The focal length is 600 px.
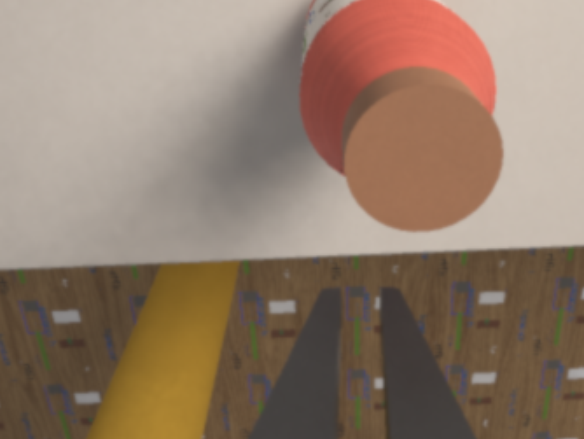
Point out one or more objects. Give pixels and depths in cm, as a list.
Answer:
- bottle (406, 114): 10.5 cm

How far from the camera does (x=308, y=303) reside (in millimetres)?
1058

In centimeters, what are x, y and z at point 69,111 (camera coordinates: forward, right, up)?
(24.1, -8.6, 4.3)

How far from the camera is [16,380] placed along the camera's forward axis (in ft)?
3.795

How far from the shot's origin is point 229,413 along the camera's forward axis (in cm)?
118.5

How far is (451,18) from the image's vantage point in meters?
0.131

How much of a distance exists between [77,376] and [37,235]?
964mm

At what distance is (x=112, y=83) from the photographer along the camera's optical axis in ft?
0.769

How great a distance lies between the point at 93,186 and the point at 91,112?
0.105 feet

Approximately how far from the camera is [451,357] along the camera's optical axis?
110.7 centimetres

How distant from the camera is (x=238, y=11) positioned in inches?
8.62

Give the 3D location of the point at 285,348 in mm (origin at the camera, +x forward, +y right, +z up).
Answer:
(1107, -8, -232)

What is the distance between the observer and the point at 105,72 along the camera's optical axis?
23.2 cm
